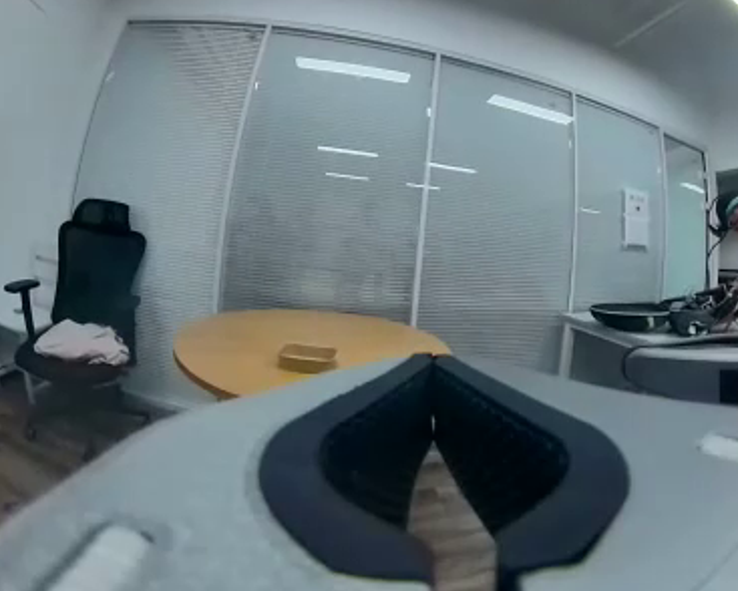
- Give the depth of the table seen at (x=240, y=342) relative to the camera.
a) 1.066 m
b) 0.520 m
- a)
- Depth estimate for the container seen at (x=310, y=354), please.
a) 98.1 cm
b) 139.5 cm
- a)
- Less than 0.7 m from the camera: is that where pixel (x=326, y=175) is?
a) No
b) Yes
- a)
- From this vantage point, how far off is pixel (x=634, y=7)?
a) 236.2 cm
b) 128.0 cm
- b)
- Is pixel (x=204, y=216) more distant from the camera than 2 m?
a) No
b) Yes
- a)
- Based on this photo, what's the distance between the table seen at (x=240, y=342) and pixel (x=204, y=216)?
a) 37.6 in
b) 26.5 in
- a)
